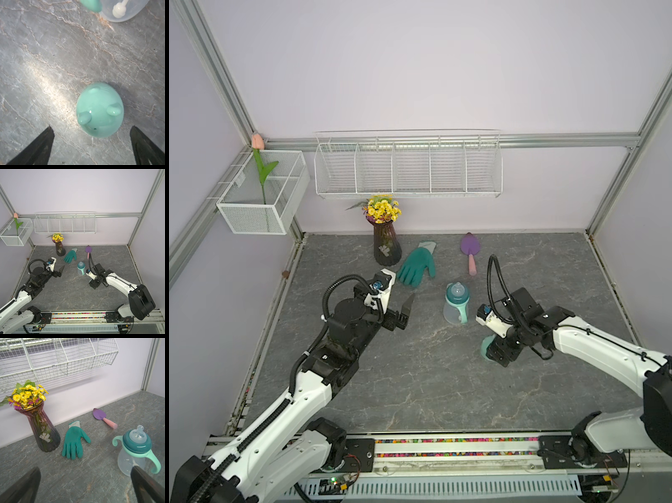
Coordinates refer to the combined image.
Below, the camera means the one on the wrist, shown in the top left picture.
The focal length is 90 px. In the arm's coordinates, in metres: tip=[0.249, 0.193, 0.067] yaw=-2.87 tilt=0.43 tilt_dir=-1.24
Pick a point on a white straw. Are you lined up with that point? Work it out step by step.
White straw: at (119, 9)
Going straight down, the gripper lands at: (91, 129)
Error right in the image ≈ 0.037 m
Error up in the image ≈ 0.143 m
Image right, in the arm's axes = (cos(yaw), sin(yaw)) = (cos(-2.87), sin(-2.87)) = (-0.963, -0.268)
Image up, in the arm's axes = (-sin(yaw), cos(yaw)) = (0.268, -0.963)
Move = error right × image right + error up × image up = 0.037 × (-0.963, -0.268) + 0.143 × (0.268, -0.963) = (0.003, -0.148) m
New position = tip + move = (0.249, 0.193) + (0.003, -0.148) = (0.252, 0.045) m
Length of the move = √(0.003² + (-0.148)²) = 0.148 m
Lined up (within 0.02 m)? 0.148 ≥ 0.02, so no
